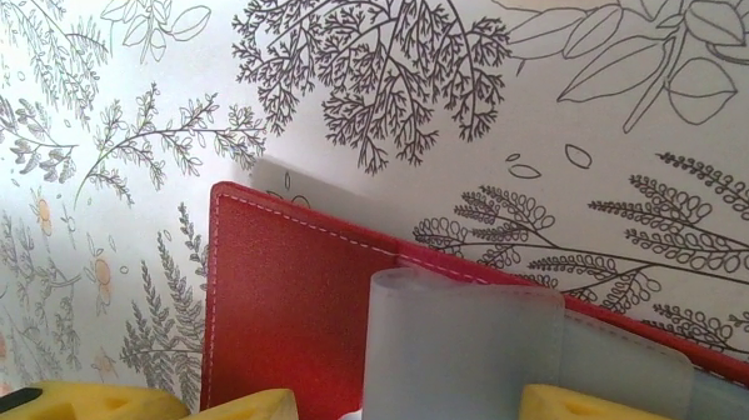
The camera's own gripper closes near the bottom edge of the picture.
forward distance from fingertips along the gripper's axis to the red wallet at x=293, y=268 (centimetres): 3
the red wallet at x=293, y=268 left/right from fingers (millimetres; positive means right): -28
